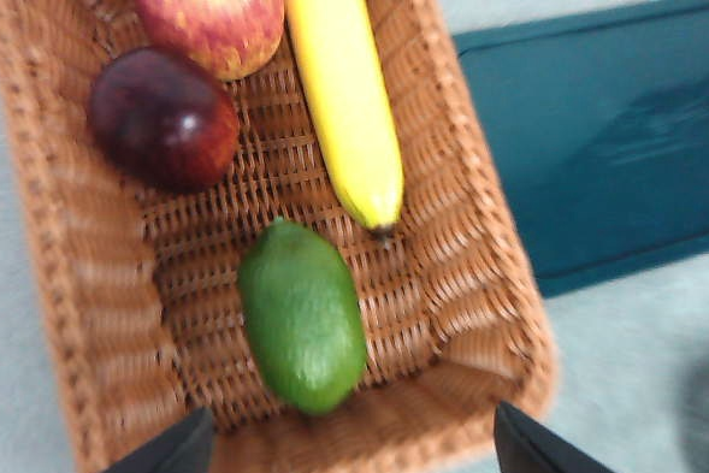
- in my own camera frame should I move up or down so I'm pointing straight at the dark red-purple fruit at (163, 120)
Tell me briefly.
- Shift up, then it points at the dark red-purple fruit at (163, 120).
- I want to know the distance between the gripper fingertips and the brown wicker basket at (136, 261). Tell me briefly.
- Around 17.9 cm, I'd say.
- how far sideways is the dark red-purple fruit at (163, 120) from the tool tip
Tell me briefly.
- Just about 8.0 cm to the left.
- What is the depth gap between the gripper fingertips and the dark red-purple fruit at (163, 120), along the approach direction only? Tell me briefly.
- Around 13.0 cm forward.
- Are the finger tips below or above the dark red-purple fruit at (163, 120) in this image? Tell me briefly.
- In the image, the finger tips are below the dark red-purple fruit at (163, 120).
